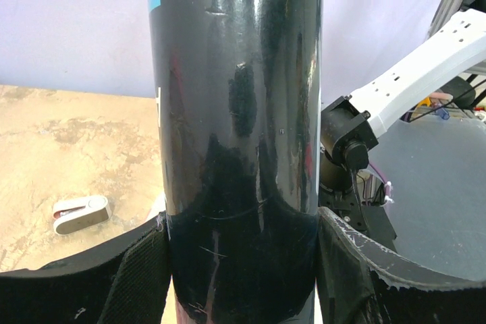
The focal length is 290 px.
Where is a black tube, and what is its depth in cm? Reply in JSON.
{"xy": [236, 46], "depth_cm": 8.3}
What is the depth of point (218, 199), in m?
0.095
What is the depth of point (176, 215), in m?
0.105
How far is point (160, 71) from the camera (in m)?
0.093
